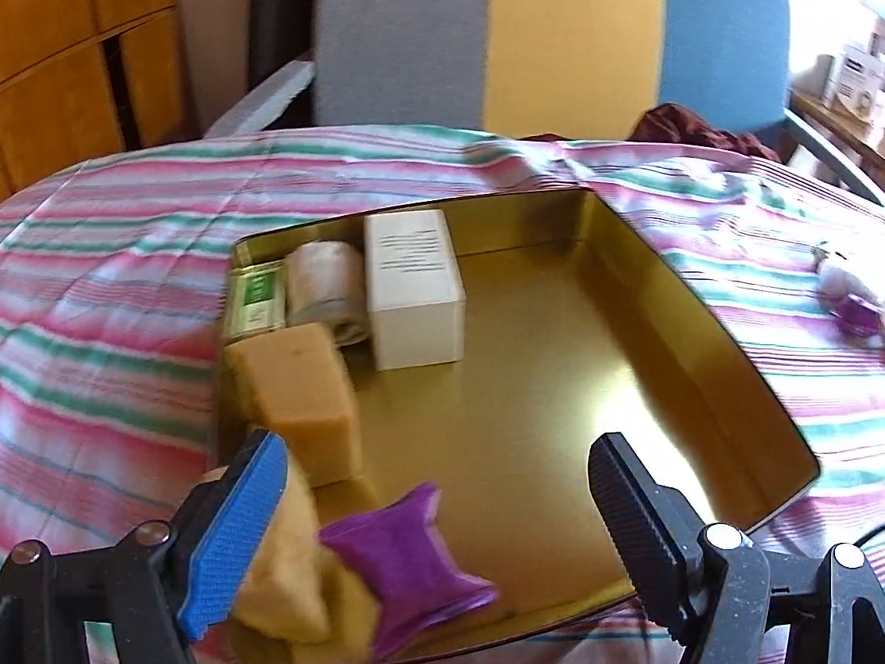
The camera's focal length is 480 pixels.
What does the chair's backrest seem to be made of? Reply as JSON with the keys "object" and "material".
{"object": "chair backrest", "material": "fabric"}
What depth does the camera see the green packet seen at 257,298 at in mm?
~297 millimeters
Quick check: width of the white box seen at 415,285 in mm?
~55 millimeters
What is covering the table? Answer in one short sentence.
A striped cloth in pink, green and white covers the table.
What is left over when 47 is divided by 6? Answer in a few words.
A remainder of 5
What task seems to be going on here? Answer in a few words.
Picking up or sorting small objects
